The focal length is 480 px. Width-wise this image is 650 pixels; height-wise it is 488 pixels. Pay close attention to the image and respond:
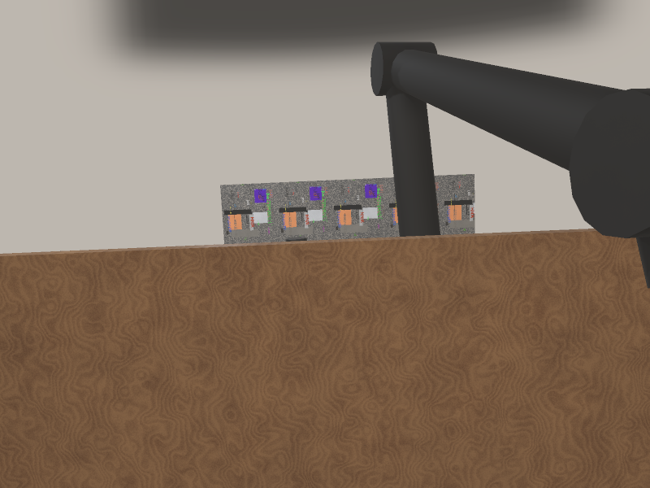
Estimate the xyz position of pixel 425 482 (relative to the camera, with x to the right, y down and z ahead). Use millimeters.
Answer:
(99, 235, 472)

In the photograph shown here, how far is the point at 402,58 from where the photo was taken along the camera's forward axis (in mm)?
730

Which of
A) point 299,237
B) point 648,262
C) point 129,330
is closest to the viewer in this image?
point 648,262

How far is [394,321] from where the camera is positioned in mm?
451

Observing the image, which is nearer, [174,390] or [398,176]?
[174,390]

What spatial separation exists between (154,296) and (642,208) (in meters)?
0.388

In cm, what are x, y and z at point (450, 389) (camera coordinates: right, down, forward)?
(12.1, 14.0, 45.9)

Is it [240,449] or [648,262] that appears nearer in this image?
[648,262]

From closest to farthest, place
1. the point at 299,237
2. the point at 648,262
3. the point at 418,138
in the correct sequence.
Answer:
the point at 648,262 < the point at 418,138 < the point at 299,237

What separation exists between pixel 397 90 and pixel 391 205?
1.056 metres

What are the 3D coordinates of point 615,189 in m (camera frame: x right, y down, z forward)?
(0.169, -0.031, 0.278)

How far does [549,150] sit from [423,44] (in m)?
0.484

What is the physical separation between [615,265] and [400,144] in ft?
1.306

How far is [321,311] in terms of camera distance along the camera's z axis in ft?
1.475

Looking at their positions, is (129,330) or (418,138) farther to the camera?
(418,138)

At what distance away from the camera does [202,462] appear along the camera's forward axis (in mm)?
470

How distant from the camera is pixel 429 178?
2.484 ft

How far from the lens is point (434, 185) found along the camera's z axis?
0.767 meters

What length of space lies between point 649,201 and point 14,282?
1.658 feet

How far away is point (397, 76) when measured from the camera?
730 mm

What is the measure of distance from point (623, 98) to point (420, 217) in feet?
1.567

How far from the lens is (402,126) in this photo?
2.508 ft

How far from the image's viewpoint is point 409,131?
760 millimetres
